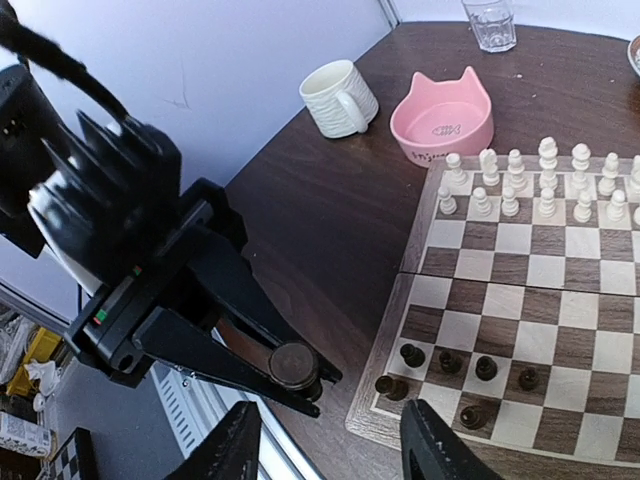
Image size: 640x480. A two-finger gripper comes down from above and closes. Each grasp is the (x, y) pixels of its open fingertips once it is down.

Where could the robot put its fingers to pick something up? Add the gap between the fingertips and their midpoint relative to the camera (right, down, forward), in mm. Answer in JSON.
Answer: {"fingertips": [[496, 211], [524, 202]], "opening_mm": 28, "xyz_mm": [161, -26, 265]}

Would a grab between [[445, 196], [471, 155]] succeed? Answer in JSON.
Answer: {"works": true}

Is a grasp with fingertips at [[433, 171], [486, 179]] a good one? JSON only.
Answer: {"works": false, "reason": "blocked"}

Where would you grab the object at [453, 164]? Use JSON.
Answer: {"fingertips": [[451, 186], [464, 163]]}

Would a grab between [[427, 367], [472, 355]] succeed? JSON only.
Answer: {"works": false, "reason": "blocked"}

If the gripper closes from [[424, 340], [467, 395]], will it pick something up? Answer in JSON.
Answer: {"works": false, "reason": "blocked"}

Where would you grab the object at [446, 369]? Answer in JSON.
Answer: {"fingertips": [[448, 340], [450, 386]]}

